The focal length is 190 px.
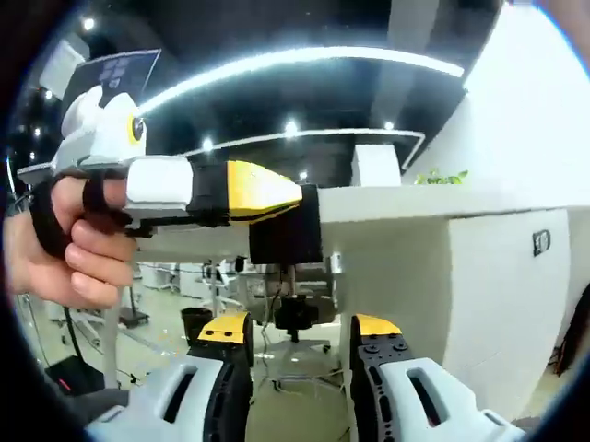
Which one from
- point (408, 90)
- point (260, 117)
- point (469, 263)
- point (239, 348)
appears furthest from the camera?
point (260, 117)

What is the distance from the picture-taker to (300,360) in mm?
983

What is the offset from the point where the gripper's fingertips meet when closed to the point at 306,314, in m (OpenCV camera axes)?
(-0.010, 0.015, 0.009)

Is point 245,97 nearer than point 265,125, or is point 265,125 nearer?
point 245,97

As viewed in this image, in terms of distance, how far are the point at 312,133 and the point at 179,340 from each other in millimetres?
3361

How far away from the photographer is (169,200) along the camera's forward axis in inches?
2.74

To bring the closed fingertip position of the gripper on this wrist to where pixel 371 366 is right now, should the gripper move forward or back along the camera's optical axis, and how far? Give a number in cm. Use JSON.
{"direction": "back", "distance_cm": 7.3}

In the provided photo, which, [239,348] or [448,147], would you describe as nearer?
[239,348]

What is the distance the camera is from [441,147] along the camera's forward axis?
100.93 inches

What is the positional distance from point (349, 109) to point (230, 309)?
3454 millimetres

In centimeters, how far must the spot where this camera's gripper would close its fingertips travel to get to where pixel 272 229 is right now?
6.0

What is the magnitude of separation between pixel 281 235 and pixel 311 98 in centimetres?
302.1

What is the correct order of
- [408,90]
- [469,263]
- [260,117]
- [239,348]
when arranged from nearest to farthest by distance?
[239,348] → [469,263] → [408,90] → [260,117]

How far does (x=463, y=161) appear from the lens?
2012mm

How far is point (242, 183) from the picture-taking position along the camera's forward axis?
0.089 metres

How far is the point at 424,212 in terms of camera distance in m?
0.125

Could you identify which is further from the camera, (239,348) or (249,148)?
(249,148)

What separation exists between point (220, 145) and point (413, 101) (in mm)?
3470

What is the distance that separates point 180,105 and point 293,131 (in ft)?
6.536

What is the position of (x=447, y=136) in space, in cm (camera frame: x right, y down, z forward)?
(231.5, -138.4, 229.9)

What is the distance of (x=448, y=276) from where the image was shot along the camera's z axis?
0.413ft

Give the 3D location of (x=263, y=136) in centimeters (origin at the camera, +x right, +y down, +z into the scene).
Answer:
(-71.9, -149.0, 311.5)

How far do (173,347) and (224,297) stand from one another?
1.516m

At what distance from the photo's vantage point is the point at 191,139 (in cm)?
304.3

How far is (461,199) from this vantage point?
123 mm

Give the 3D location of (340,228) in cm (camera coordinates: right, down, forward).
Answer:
(2.9, 0.5, 15.6)

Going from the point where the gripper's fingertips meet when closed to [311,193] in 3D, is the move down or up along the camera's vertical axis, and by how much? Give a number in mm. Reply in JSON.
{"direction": "up", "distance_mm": 75}
